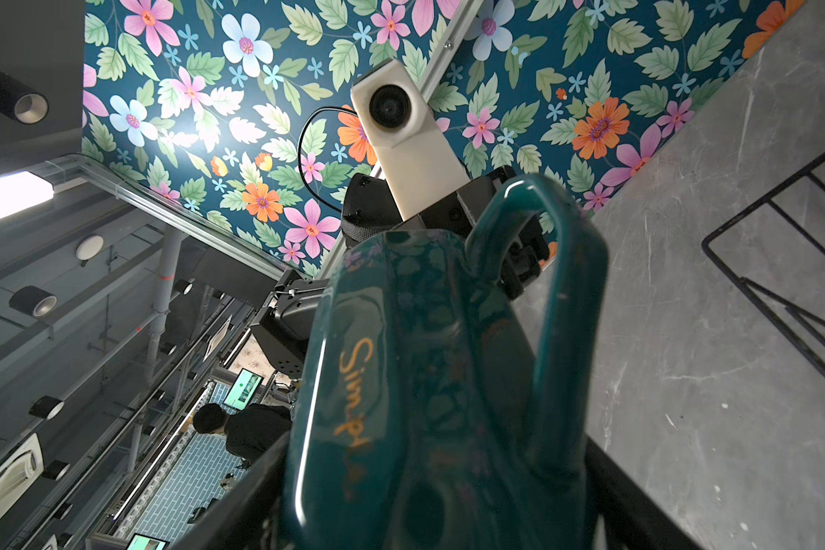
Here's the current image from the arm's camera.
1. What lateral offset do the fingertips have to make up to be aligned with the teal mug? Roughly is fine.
1 millimeter to the right
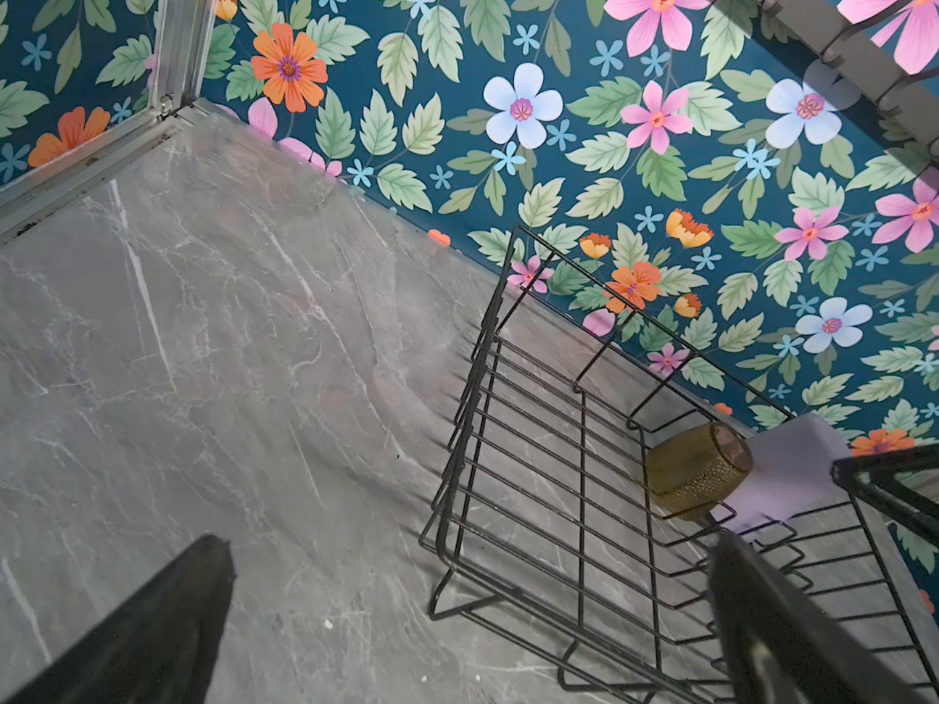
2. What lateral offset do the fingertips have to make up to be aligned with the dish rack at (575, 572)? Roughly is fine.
91 millimeters to the right
